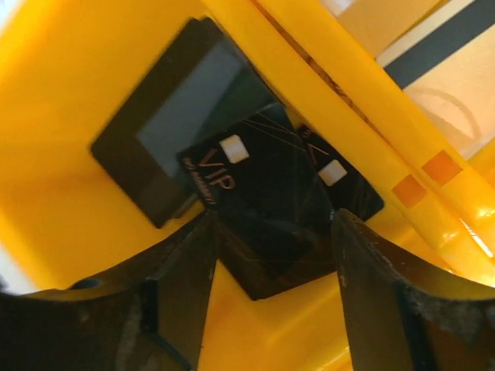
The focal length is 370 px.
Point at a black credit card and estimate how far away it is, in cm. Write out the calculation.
Pixel: (256, 183)
Edges: (231, 127), (299, 284)
Size in pixels = √((299 - 231)² + (284 - 127)²) = 171 px
Real size ≈ 7.8 cm
Distance = focal length × real size / size in pixels = 370 × 7.8 / 171 = 16.9 cm
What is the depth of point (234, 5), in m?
0.097
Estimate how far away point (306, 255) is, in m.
0.160
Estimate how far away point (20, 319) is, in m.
0.042
